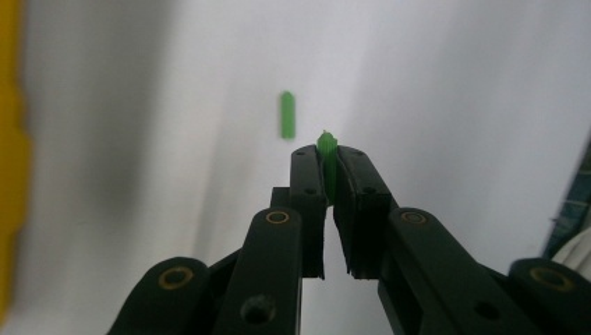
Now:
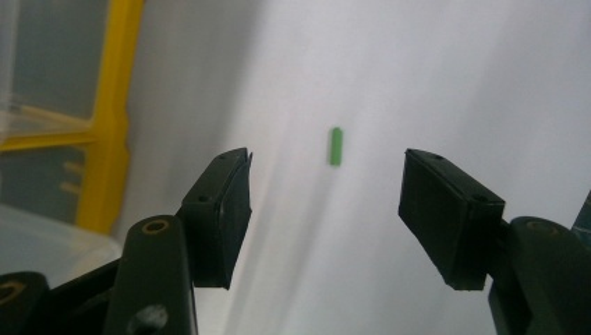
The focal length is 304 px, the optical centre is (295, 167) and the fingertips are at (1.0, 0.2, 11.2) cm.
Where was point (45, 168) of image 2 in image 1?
out of view
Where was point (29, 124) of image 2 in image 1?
out of view
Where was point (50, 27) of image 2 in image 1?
out of view
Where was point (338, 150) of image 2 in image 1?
[290, 119]
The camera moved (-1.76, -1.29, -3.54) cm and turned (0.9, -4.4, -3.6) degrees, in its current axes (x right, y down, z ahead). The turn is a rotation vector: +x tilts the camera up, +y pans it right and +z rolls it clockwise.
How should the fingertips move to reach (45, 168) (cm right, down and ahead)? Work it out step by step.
In image 1: out of view, so can't triangulate
Depth ≈ 17.5 cm
Right of the camera ≈ -14.6 cm
Down from the camera ≈ 0.0 cm
Offset = (right, down, depth) - fingertips = (-14.6, 0.0, 17.5) - (1.0, 0.2, 11.2) = (-15.6, -0.2, 6.3) cm
Between the fingers? no
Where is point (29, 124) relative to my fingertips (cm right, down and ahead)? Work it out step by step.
In image 1: out of view, so can't triangulate
Depth ≈ 16.0 cm
Right of the camera ≈ -14.2 cm
Down from the camera ≈ -2.3 cm
Offset = (right, down, depth) - fingertips = (-14.2, -2.3, 16.0) - (1.0, 0.2, 11.2) = (-15.2, -2.5, 4.8) cm
Between the fingers? no
